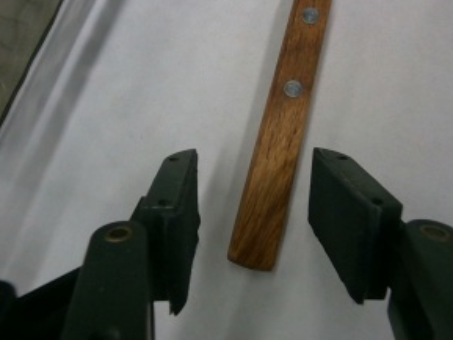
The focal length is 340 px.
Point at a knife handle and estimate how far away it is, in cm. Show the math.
Position in the image: (257, 232)
Edge pixels: (261, 123), (302, 134)
Apparent span = √((302 - 261)² + (134 - 123)²) = 42 px
Physical span ≈ 1.4 cm
Distance = focal length × physical span / apparent span = 340 × 1.4 / 42 = 11.3 cm
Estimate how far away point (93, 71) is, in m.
0.134
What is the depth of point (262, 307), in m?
0.117
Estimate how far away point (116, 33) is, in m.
0.135
